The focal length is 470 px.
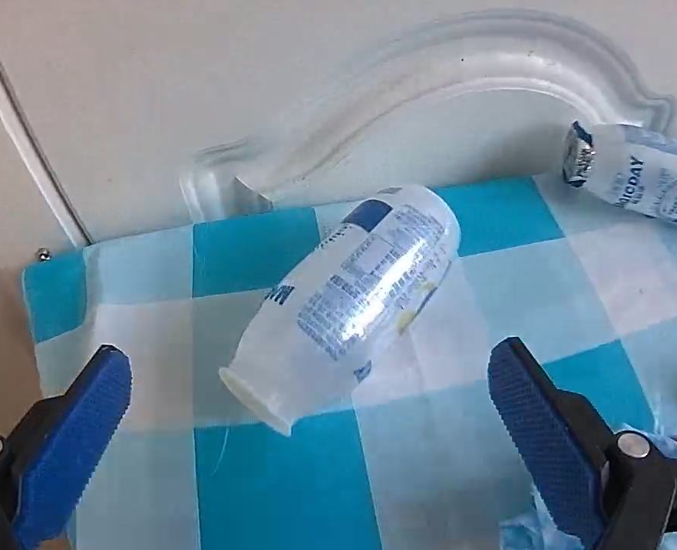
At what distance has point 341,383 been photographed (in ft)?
0.464

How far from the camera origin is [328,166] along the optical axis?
0.687ft

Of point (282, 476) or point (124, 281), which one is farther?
point (124, 281)

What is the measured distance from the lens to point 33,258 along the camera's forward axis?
0.217 meters

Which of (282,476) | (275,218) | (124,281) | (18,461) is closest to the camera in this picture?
(18,461)

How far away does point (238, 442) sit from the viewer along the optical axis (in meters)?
0.152

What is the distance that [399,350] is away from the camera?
6.82 inches

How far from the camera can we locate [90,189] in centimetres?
19.2

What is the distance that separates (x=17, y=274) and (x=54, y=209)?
0.064m

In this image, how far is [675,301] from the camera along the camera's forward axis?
18.0cm

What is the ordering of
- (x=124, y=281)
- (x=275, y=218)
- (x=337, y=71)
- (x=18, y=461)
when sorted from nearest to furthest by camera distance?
(x=18, y=461)
(x=337, y=71)
(x=124, y=281)
(x=275, y=218)

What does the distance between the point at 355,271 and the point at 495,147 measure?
11.8 cm

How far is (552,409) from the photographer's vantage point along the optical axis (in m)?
0.086

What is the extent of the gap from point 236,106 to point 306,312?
9.2 cm

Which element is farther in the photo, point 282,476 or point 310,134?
point 310,134

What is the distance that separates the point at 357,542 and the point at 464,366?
0.243 ft

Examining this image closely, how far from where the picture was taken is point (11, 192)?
0.181 meters

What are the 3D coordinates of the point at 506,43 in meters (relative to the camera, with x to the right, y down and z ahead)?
(0.073, -0.096, 0.173)

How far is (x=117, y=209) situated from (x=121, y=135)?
43 mm

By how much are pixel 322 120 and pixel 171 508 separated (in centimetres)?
16.1

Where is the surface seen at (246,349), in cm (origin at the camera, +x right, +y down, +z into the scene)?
(-2.7, 2.2, 13.6)

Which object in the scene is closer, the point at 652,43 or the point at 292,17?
the point at 292,17

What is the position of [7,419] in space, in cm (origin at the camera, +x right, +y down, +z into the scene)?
(-34.8, 16.8, 39.7)
